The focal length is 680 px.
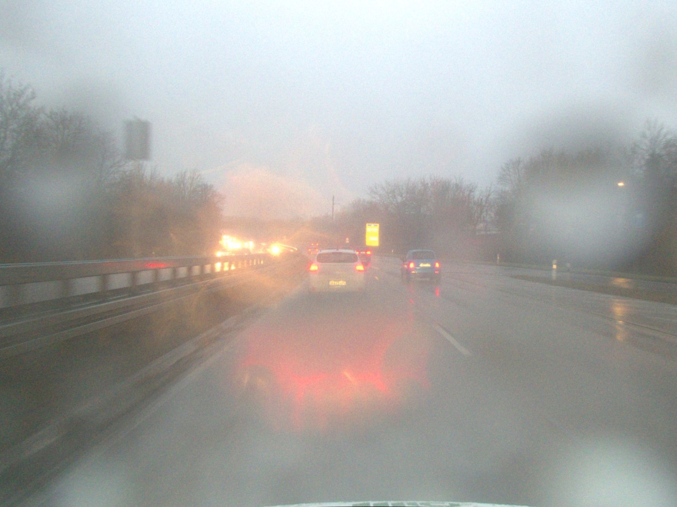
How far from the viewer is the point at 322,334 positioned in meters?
19.0

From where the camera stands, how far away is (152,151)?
37.7ft

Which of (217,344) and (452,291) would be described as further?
(452,291)

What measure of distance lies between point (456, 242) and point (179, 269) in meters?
18.6

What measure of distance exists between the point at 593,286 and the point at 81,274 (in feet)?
74.1

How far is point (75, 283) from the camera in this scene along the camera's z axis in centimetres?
856

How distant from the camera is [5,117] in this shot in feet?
157

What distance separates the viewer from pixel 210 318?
46.1 feet

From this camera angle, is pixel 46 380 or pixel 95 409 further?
pixel 46 380

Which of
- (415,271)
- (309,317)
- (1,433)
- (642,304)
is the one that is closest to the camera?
(1,433)

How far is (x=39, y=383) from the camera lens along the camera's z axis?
289 inches

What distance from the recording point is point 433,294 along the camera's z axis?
30.6 m

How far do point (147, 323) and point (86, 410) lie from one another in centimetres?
657

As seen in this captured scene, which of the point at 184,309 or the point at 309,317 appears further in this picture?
the point at 309,317

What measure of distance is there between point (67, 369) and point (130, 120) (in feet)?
15.3

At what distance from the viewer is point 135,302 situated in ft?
32.2

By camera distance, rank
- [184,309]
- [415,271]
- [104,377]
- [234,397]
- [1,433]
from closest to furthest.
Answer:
1. [1,433]
2. [234,397]
3. [104,377]
4. [184,309]
5. [415,271]

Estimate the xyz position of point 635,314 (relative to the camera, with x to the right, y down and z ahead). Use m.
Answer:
(10.95, 2.13, 24.76)

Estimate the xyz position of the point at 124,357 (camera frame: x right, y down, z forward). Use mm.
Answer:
(-2820, 1307, 9163)

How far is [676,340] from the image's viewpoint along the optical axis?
24.1m

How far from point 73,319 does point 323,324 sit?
11.3 m

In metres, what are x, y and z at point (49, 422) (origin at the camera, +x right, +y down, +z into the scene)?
(-2.42, 1.35, 5.86)

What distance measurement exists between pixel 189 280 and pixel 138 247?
404 centimetres
